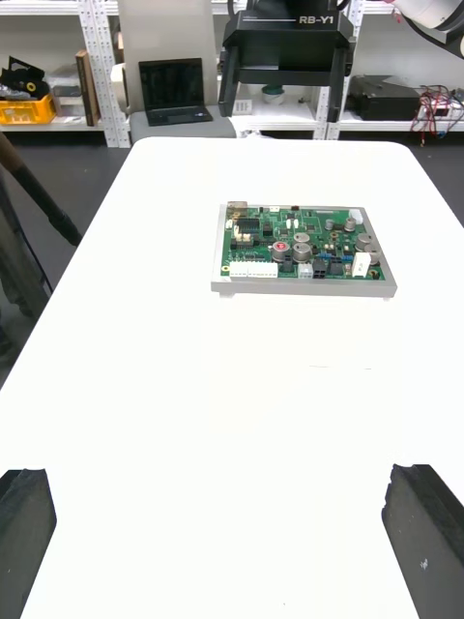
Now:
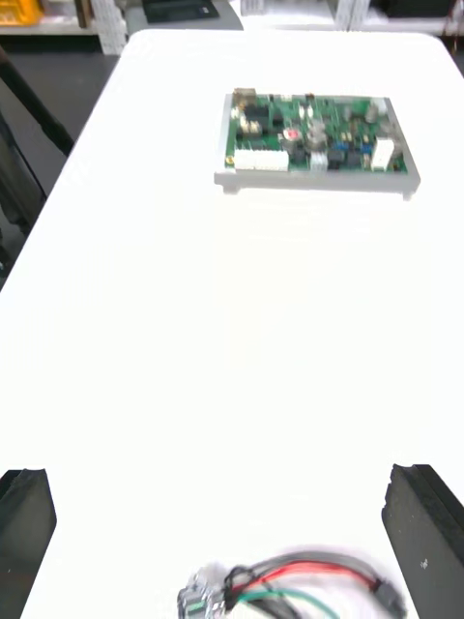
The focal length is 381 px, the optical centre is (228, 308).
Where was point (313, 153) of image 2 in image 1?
[300, 262]
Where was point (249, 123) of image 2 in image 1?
[242, 234]
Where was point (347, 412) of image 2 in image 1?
[344, 509]
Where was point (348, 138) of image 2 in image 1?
[330, 247]
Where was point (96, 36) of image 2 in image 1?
[101, 132]
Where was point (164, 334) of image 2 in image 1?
[162, 428]
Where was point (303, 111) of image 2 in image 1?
[289, 222]
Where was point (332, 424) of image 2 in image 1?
[329, 522]
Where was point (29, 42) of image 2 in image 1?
[41, 137]
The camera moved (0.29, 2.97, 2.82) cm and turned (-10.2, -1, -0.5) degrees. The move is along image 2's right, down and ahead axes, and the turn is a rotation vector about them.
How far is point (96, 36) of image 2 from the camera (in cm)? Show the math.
Same point in image 1: (101, 132)
Lens distortion: small
Corrected for the turn = (101, 132) rotated by (10.2, 1, 0.5) degrees = (97, 41)
Disparity in y = 41 - 36 = 5 px, too small to triangulate
Depth ≈ 238.1 cm
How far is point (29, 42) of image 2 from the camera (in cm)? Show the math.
Same point in image 1: (41, 137)
Lens distortion: small
Corrected for the turn = (41, 137) rotated by (10.2, 1, 0.5) degrees = (32, 48)
Disparity in y = 48 - 42 = 6 px, too small to triangulate
Depth ≈ 237.2 cm
